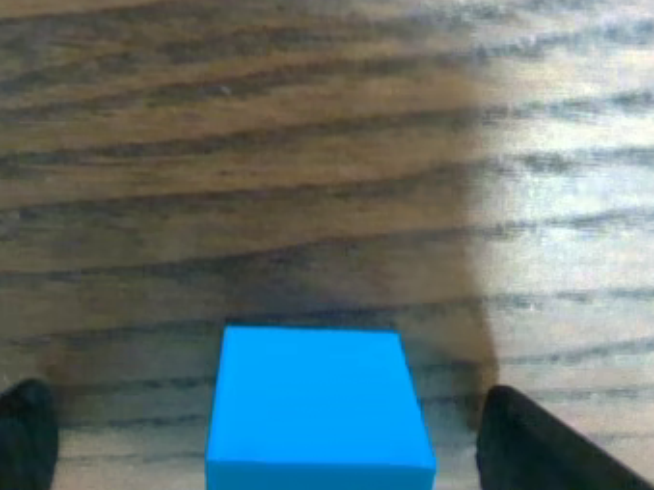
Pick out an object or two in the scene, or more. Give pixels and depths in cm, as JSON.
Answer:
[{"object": "blue cube", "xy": [319, 386], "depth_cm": 8.2}]

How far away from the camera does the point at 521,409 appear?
88 mm

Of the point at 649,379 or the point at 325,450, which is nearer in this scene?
the point at 325,450

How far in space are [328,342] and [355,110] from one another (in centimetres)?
3.3

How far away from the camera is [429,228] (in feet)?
0.287

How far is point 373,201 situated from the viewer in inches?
3.35

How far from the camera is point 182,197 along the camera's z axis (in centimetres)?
8.3

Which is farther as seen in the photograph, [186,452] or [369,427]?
[186,452]

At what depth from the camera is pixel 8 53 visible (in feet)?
0.238

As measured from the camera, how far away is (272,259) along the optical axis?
8.8cm

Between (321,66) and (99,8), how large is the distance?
27 millimetres

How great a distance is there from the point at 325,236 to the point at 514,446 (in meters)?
0.037

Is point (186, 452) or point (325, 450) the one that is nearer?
point (325, 450)

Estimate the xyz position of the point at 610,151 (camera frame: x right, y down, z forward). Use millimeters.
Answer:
(36, -12, 85)

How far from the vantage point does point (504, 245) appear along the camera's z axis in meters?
0.090

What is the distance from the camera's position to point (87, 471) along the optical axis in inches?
4.04

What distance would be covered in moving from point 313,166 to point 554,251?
0.118 ft

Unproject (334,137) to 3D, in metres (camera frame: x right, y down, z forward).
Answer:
(0.001, -0.014, 0.081)
